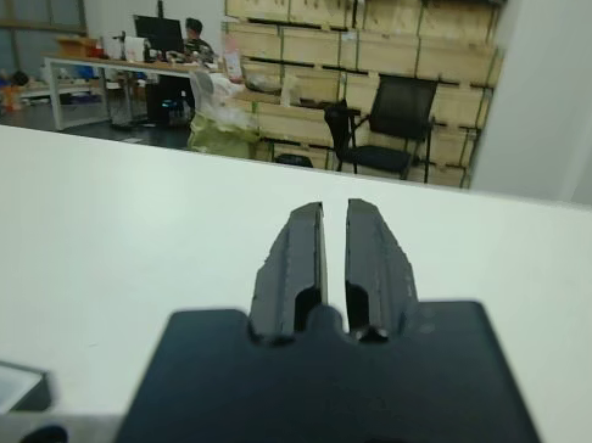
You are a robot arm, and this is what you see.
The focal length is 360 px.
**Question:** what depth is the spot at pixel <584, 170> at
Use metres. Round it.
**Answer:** Approximately 2.01 metres.

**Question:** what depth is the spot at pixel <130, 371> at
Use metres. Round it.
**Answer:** Approximately 0.24 metres.

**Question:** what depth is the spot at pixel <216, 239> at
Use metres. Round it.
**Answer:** Approximately 0.41 metres.

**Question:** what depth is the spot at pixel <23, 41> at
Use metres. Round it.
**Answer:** Approximately 3.95 metres.

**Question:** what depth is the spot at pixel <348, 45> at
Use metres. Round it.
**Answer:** Approximately 2.51 metres.

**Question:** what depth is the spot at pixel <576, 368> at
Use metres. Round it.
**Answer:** Approximately 0.25 metres.

